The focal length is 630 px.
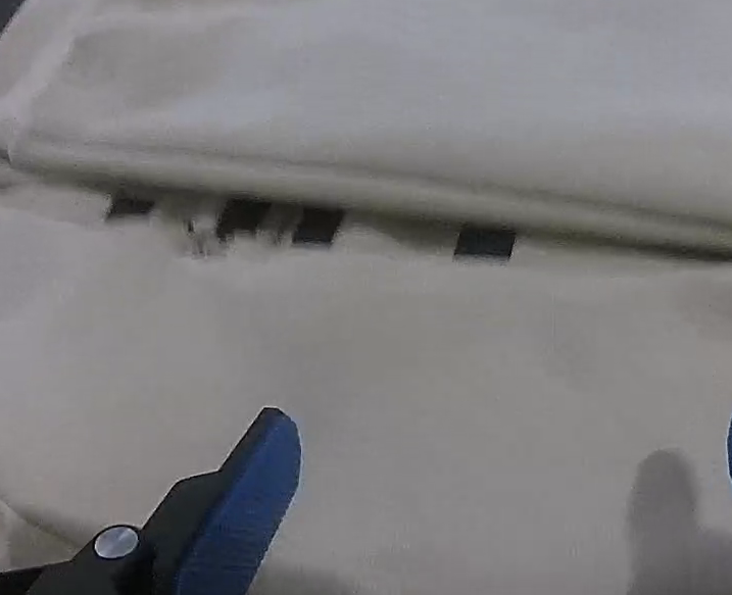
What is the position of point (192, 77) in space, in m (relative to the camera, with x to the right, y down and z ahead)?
(-0.065, -0.076, 0.210)

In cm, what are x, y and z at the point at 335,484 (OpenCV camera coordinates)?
(-0.8, 4.1, 13.5)

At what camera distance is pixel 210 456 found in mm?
146

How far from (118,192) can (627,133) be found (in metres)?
0.164

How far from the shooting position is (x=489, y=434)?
0.133 meters

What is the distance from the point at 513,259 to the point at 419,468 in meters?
0.058

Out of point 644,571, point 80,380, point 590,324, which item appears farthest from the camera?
point 80,380

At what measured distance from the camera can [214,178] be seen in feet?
0.604

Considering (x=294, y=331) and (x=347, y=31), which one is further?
(x=347, y=31)

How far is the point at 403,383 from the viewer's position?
0.144 meters

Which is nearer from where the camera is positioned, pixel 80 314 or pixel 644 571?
pixel 644 571

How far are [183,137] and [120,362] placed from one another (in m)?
0.072

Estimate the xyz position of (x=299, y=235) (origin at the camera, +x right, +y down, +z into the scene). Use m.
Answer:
(-0.019, -0.017, 0.179)

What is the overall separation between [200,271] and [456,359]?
3.08 inches

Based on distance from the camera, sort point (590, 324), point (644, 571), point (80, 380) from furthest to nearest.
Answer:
point (80, 380), point (590, 324), point (644, 571)

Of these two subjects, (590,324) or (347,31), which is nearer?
(590,324)

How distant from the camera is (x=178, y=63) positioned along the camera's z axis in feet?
0.707

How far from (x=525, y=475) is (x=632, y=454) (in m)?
0.023

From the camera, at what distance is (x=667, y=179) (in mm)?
134

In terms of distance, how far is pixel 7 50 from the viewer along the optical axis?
0.866ft

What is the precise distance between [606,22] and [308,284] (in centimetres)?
11.8

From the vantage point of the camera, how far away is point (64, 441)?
15.6 cm

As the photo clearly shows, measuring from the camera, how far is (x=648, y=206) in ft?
0.448
